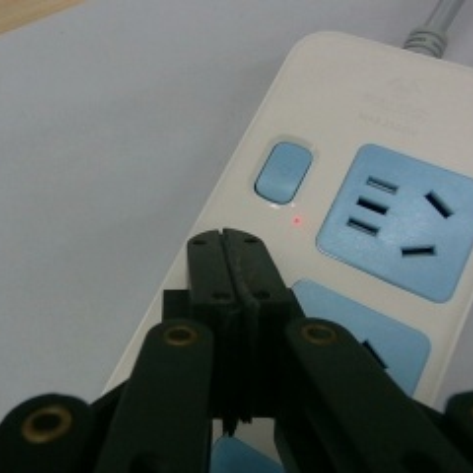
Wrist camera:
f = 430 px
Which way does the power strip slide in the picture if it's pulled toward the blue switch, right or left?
Left
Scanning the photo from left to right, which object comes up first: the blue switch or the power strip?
The blue switch
